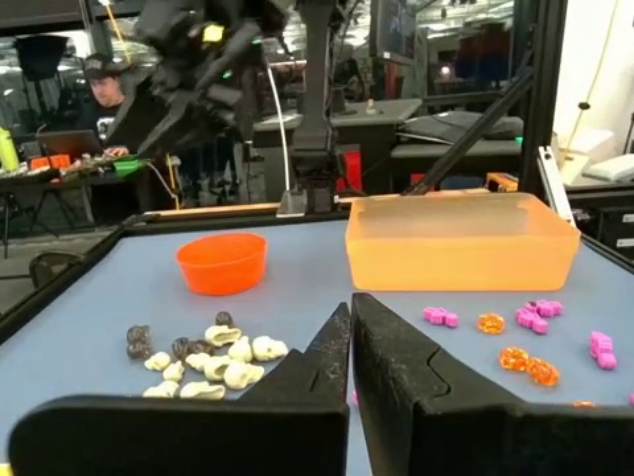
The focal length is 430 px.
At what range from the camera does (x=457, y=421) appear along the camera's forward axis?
4.8 cm

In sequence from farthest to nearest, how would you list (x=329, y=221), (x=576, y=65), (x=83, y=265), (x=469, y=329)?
(x=576, y=65) > (x=329, y=221) > (x=83, y=265) > (x=469, y=329)

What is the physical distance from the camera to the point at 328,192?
75.3cm

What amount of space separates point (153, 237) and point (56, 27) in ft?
10.029

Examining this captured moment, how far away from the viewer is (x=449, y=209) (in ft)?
2.134

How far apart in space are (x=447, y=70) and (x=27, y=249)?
11.658ft

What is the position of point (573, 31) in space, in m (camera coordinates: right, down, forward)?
(1.479, -1.192, 2.513)

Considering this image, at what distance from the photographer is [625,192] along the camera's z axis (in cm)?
74.9

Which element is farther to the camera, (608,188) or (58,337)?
(608,188)

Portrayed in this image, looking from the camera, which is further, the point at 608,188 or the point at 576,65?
the point at 576,65

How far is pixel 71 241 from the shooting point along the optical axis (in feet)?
10.045

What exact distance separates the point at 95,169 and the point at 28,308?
1760mm

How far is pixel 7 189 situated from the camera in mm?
1840

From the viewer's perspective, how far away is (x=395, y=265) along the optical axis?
0.491 meters

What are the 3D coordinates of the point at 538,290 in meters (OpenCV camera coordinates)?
(0.245, 0.058, 0.481)

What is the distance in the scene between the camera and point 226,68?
0.444 meters

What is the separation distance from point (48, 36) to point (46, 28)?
96 millimetres
